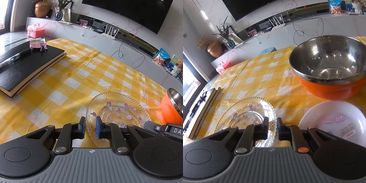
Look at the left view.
Operator: camera to pixel (x=106, y=77) distance pls
Give it in cm. Answer in a sentence.
Robot: Its depth is about 27.6 centimeters.
Operator: What's the depth to the black notebook @ (x=21, y=67) (cm)? Answer in a sentence.
Robot: The black notebook @ (x=21, y=67) sits about 16.8 centimeters away.
Operator: How far away does the pen @ (x=9, y=60) sit from the point where this was shot (cm)? Tell me briefly.
Robot: Roughly 16.5 centimeters.
Operator: How far apart, point to point, are the pen @ (x=9, y=60) and the black notebook @ (x=21, y=67) (cm)? Tell me briefly.
Robot: Around 4.0 centimeters.
Operator: what's the real distance pixel (x=94, y=36) to the orange steel-lined bowl @ (x=171, y=112)
Give it in cm. Tell me briefly.
Robot: Roughly 130.9 centimeters.
Operator: quick q: pixel (x=94, y=36) farther from cam than the orange steel-lined bowl @ (x=171, y=112)? Write 1 for yes and 0 for no.
Robot: 1
Operator: Measure how far pixel (x=26, y=127) and pixel (x=61, y=42) are from each other. Give it in cm. Tell me briefly.
Robot: Just about 35.0 centimeters.
Operator: depth of pixel (x=40, y=119)
Give it in cm. Tell me briefly.
Robot: Approximately 13.7 centimeters.
